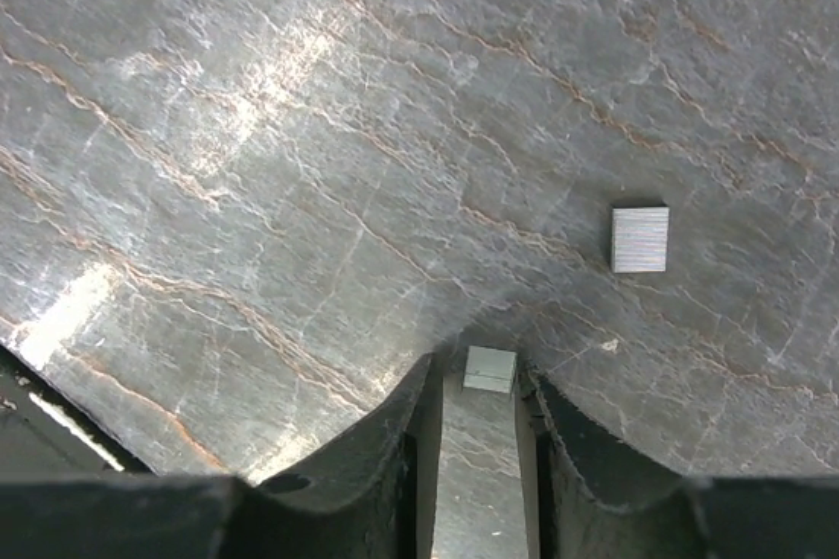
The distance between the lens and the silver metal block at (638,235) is 134 mm.
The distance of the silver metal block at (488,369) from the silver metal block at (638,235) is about 51 mm.
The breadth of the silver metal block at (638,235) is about 12 mm.
